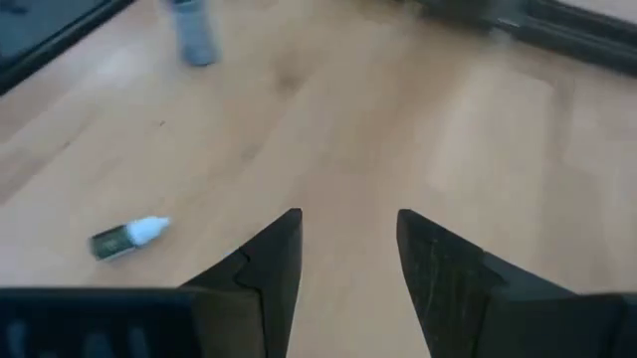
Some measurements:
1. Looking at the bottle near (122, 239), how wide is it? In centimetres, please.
1.8
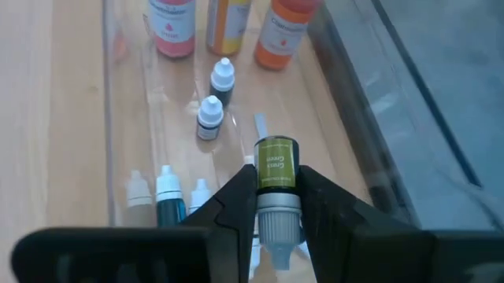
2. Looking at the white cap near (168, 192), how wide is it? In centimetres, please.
1.4
